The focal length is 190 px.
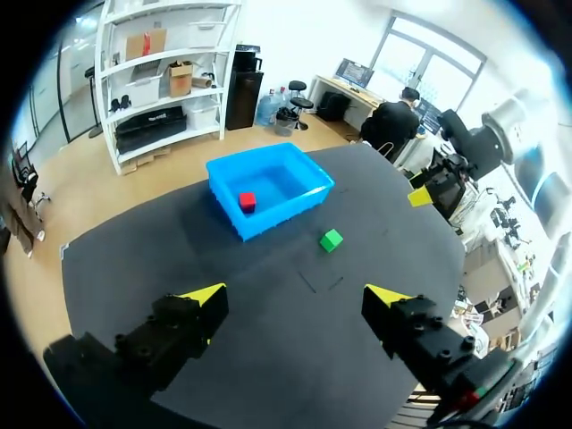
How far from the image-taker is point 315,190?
0.365 metres

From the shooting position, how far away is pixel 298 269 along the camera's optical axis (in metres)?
0.332

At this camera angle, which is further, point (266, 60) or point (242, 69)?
point (266, 60)

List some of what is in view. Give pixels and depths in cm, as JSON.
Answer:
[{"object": "green cube", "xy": [332, 239], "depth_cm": 35.9}, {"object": "box", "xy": [295, 201], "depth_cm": 33.6}, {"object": "red cube", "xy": [248, 203], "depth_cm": 35.0}]

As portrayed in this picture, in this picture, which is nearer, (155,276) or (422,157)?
(155,276)

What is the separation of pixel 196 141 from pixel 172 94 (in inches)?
24.57

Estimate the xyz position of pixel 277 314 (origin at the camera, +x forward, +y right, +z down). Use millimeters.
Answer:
(271, -27, 151)

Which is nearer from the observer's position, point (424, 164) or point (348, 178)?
point (348, 178)

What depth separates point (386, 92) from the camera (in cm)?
225.9

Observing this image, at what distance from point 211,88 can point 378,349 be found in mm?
1878

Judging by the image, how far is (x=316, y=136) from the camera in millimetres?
2195

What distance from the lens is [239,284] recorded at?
0.287 metres

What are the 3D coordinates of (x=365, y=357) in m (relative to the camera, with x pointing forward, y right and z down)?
(0.252, 0.128, 0.250)

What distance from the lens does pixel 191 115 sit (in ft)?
4.339

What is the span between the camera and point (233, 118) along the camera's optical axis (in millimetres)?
1709

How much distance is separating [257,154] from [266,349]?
38.5 centimetres

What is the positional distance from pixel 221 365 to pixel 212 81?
1.832 m

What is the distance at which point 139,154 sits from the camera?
1.129m
